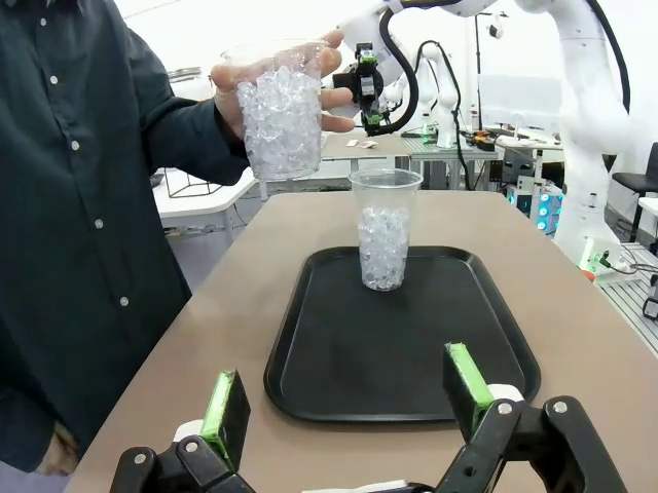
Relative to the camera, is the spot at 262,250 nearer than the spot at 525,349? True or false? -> false
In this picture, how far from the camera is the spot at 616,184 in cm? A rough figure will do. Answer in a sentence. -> Measured from the camera, the spot at 616,184 is 282 centimeters away.
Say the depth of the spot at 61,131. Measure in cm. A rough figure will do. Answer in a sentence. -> The spot at 61,131 appears at a camera distance of 31 centimeters.
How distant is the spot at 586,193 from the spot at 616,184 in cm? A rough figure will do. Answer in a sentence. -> The 3D distance between the spot at 616,184 and the spot at 586,193 comes to 314 centimeters.
